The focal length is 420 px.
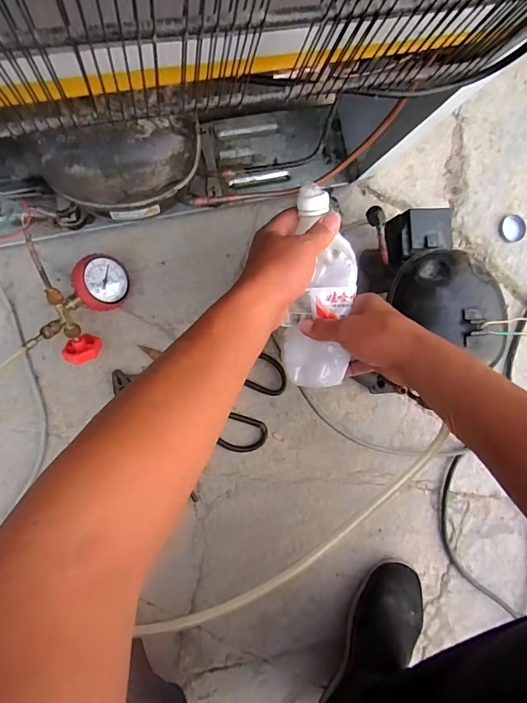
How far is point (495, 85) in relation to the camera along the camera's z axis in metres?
0.646

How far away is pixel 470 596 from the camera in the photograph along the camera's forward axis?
2.097 ft

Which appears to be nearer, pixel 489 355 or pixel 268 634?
pixel 489 355

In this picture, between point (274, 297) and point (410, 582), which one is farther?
point (410, 582)

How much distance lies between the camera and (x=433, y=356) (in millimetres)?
368

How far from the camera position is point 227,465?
0.565 meters

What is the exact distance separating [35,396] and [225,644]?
1.388 ft

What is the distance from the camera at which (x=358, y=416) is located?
599 millimetres

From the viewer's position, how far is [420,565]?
2.052 ft

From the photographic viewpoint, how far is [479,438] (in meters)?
0.337

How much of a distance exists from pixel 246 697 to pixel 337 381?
1.544 feet

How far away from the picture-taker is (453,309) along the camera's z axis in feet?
1.475

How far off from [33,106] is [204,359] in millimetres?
178

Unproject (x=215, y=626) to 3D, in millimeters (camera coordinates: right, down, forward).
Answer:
(-67, 379, 572)

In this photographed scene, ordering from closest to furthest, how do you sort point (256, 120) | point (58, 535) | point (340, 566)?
point (58, 535) < point (256, 120) < point (340, 566)

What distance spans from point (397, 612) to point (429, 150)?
2.128ft

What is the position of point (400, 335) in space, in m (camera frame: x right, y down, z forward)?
(0.125, -0.015, 0.393)

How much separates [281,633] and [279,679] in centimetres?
6.6

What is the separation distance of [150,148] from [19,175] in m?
0.155

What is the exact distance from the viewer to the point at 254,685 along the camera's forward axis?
0.582 meters

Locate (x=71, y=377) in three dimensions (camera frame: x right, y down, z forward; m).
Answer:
(-0.244, 0.033, 0.523)

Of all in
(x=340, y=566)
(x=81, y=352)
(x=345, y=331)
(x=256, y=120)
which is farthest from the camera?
(x=340, y=566)

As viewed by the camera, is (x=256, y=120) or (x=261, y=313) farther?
(x=256, y=120)
